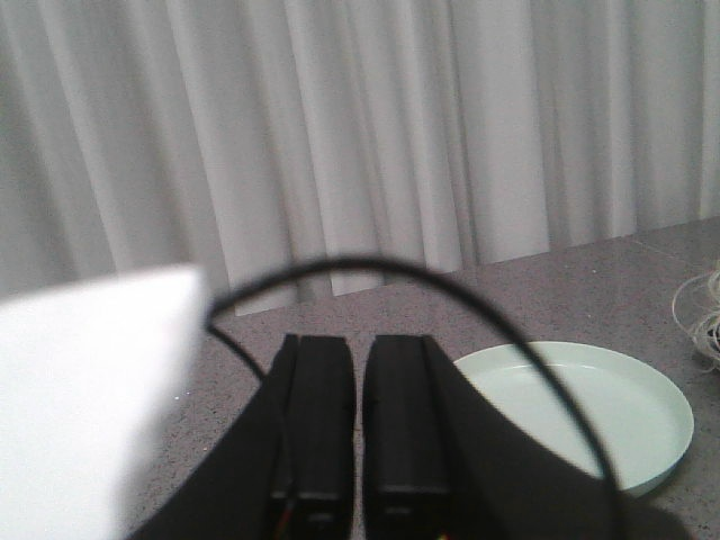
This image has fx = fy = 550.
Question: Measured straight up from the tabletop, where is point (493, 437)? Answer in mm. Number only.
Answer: 208

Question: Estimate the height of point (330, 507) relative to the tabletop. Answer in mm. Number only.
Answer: 207

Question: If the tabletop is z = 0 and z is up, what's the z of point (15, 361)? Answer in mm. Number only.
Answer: 184

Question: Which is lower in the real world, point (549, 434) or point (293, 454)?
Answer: point (549, 434)

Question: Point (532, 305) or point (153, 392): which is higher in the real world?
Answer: point (153, 392)

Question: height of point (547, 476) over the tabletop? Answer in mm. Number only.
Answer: 207

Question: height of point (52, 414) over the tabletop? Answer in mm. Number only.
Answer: 171

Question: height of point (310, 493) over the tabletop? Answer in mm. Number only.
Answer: 209

